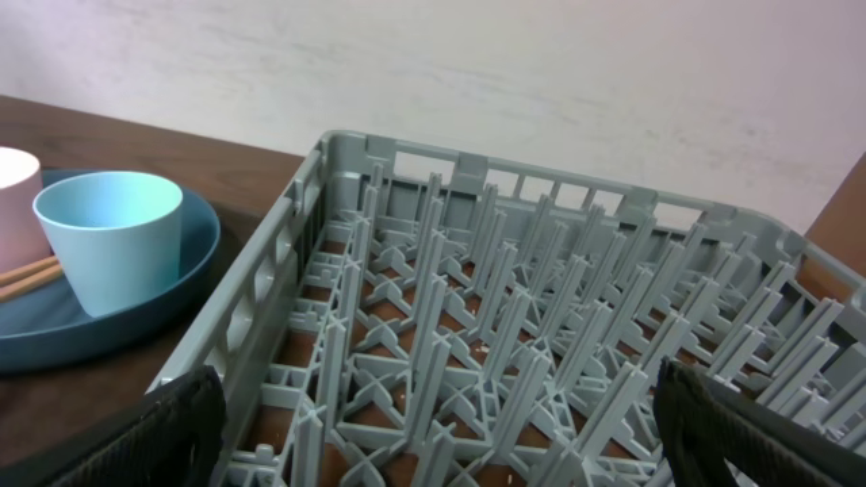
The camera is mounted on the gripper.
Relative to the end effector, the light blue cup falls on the left.
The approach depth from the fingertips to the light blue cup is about 200mm.
